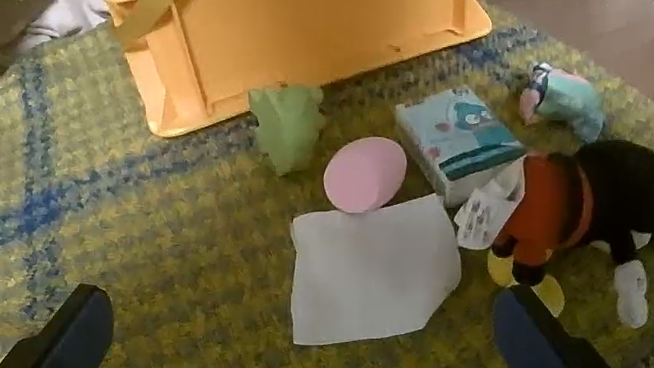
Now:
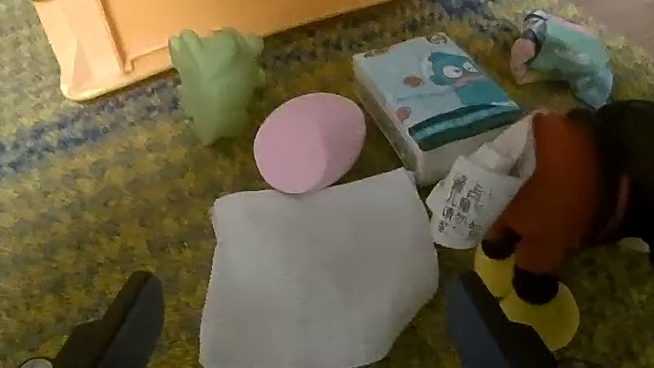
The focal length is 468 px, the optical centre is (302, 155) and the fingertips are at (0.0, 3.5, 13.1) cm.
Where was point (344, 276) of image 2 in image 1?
[393, 272]
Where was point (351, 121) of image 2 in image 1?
[396, 158]
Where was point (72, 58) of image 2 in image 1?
[161, 101]
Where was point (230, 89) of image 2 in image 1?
[302, 133]
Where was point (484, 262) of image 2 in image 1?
[493, 259]
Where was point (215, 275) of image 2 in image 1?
[297, 273]
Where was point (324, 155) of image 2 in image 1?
[377, 185]
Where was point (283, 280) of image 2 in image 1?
[348, 276]
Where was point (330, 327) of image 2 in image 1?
[383, 308]
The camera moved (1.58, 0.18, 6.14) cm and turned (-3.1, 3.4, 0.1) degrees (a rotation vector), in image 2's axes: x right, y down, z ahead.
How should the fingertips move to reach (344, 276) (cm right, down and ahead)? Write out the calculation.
In image 1: (393, 272)
Lens distortion: small
Without the rotation = (393, 272) rotated by (3.1, -3.4, -0.1) degrees = (364, 244)
Disparity in y = 244 - 276 = -32 px
Pixels from centre = 244 - 155 = 89 px
Depth = (focal length * move down - pixels from centre * move ahead) / disparity = (468 * 0.18 - 89 * 6.14) / (-32) = (84.24 - 546.46) / (-32) = -462.22 / (-32) = 14.4 cm
Right of the camera = (x - centre x) * depth / focal length = (344 - 302) * 14.4 / 468 = 1.3 cm
Down from the camera = (y - centre y) * depth / focal length = (276 - 155) * 14.4 / 468 = 3.7 cm
From the fingertips = (right, down, depth) - fingertips = (1.3, 3.7, 14.4) - (0.0, 3.5, 13.1) = (1.3, 0.2, 1.3) cm
Would the fingertips close on that exact spot? maybe
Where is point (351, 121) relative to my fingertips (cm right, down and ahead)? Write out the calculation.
In image 1: (396, 158)
Lens distortion: too large to triangulate
Depth by eye: about 18.9 cm
Right of the camera = (x - centre x) * depth / focal length = (351 - 302) * 18.9 / 468 = 2.0 cm
Down from the camera = (y - centre y) * depth / focal length = (121 - 155) * 18.9 / 468 = -1.4 cm
From the fingertips = (right, down, depth) - fingertips = (2.0, -1.4, 18.9) - (0.0, 3.5, 13.1) = (2.0, -4.9, 5.8) cm
Would the fingertips close on that exact spot? no
